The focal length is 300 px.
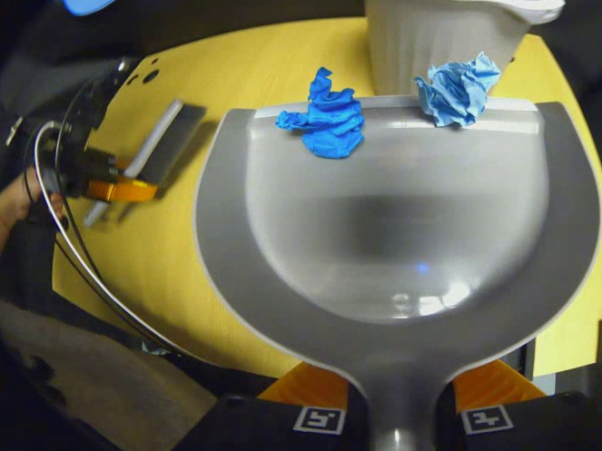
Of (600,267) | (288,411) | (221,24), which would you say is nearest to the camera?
(288,411)

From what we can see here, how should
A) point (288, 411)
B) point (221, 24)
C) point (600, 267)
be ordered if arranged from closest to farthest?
point (288, 411), point (600, 267), point (221, 24)

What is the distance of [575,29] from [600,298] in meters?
0.456

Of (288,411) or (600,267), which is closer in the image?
(288,411)

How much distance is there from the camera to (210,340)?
35.3 centimetres

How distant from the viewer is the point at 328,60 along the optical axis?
15.70 inches

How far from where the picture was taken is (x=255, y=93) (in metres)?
0.419

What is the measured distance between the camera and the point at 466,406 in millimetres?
66

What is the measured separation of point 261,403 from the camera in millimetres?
80

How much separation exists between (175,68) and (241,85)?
0.230 metres

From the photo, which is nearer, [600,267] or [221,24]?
[600,267]

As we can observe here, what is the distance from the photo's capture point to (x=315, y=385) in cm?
9.8

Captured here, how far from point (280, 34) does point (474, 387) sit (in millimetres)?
609

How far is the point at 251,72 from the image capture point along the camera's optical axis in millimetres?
435

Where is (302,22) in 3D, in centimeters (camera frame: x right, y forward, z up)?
(-3.7, 44.0, 43.9)

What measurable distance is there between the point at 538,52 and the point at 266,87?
0.464 metres

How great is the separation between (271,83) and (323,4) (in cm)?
21.4

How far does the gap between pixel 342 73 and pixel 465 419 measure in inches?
18.12

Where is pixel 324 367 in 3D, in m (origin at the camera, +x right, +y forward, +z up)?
(0.005, 0.106, -0.065)

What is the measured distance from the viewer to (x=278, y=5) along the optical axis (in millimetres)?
403

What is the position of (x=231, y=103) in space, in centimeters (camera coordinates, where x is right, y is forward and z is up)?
(-12.6, 42.8, 21.4)

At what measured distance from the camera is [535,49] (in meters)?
0.275
